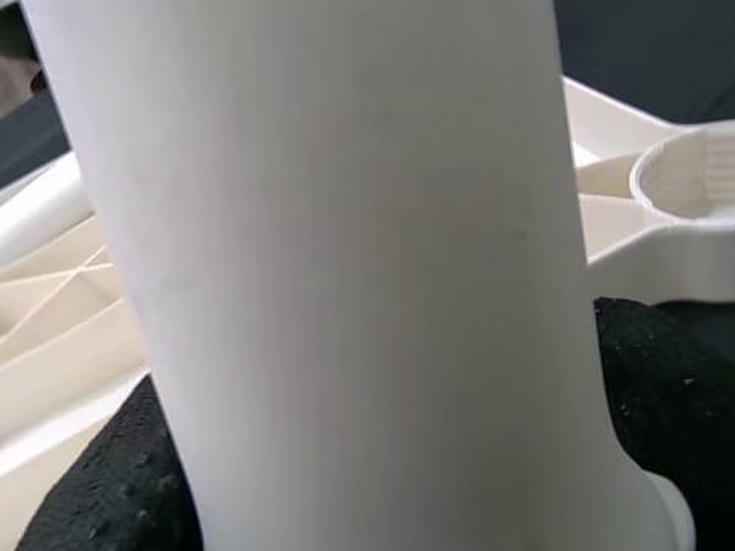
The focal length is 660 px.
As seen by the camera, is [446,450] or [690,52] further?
[690,52]

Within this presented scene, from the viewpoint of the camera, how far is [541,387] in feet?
0.186

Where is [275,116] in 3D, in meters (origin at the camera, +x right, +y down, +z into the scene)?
(-0.008, -0.014, 0.058)

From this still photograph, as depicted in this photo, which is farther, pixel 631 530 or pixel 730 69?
pixel 730 69

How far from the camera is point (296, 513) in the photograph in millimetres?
56

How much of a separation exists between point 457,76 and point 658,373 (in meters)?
0.038

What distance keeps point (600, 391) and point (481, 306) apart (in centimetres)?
1.6

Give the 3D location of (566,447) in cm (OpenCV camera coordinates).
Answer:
(1.8, 1.5, 5.7)

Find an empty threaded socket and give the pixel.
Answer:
(734, 191)

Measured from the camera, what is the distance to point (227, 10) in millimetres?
56

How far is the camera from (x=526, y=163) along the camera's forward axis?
2.42 inches

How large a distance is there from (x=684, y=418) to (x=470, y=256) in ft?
0.096

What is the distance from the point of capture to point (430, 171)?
0.059m

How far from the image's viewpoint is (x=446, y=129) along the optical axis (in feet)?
0.195

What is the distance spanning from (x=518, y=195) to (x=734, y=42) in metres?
0.325

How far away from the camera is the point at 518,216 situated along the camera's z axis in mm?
60

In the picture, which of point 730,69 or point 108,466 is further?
point 730,69

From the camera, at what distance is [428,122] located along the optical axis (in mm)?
59
